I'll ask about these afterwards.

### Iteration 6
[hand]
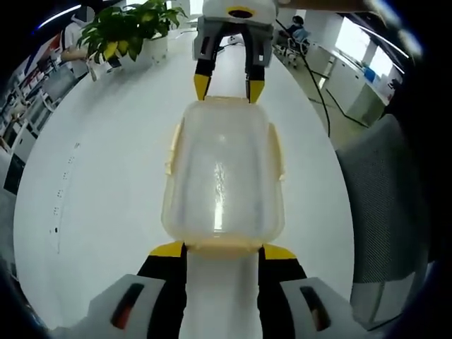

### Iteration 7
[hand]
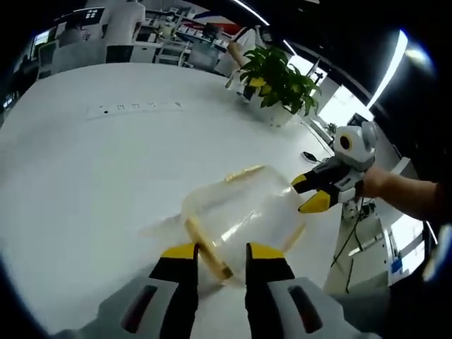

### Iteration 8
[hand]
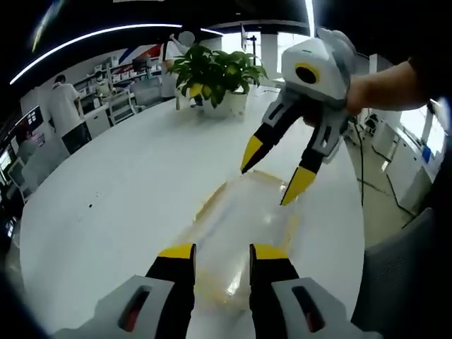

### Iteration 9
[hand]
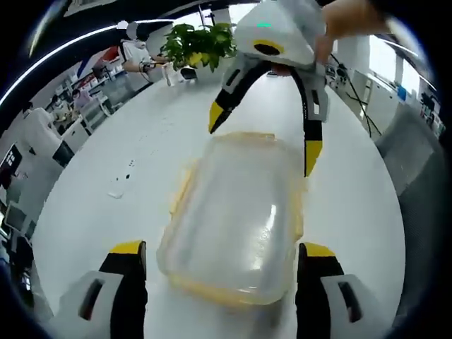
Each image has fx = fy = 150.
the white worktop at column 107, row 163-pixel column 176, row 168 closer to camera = pixel column 176, row 168
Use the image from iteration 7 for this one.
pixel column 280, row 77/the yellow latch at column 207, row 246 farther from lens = pixel column 280, row 77
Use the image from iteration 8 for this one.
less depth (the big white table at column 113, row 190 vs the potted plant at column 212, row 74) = big white table
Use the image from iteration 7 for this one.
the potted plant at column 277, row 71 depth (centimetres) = 44.9
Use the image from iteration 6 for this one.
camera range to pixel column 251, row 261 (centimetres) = 16.6
